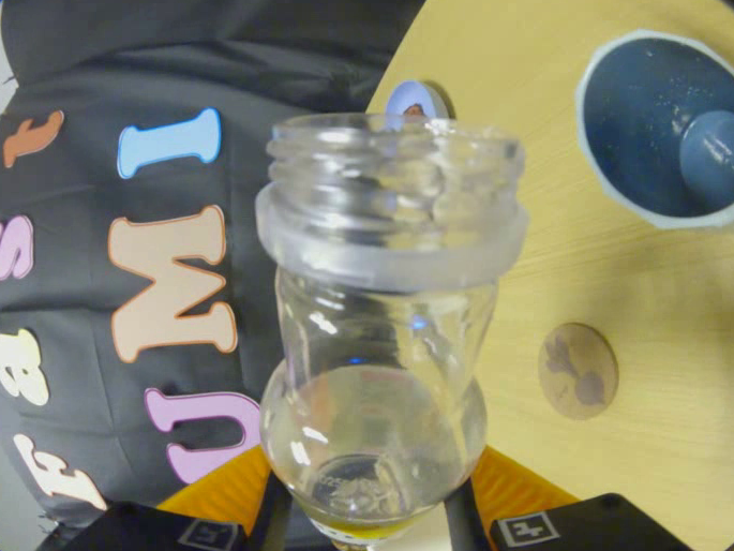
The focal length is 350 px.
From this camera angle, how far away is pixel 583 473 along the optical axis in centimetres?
20.8

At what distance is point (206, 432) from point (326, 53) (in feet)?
3.934

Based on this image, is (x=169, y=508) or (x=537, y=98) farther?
(x=537, y=98)

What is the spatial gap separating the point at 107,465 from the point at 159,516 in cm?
98.0

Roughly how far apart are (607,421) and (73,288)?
102.9cm

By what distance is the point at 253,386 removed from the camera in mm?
707

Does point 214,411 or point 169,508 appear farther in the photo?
point 214,411

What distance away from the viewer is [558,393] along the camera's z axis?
25.6 cm

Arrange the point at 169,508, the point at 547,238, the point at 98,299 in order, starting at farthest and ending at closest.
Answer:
the point at 98,299, the point at 547,238, the point at 169,508

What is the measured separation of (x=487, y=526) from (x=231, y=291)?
736mm

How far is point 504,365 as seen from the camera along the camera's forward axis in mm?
341

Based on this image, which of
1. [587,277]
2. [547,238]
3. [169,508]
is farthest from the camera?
[547,238]

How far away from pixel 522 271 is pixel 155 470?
0.940 metres

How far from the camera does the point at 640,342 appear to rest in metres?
0.176

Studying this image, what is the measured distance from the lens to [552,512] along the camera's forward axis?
0.199ft

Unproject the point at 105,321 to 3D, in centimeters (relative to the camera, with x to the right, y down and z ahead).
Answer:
(-62.1, 10.9, 65.8)

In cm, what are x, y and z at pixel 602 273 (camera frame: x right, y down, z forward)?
(16.9, -0.5, 21.1)

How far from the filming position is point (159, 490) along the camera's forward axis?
0.625 m

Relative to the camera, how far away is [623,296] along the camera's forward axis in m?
0.193

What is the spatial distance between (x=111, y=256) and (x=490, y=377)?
32.97 inches

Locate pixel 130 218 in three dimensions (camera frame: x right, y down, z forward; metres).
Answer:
(-0.574, -0.172, 0.706)

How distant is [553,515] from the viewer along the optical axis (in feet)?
0.195

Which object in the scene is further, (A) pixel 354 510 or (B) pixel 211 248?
(B) pixel 211 248
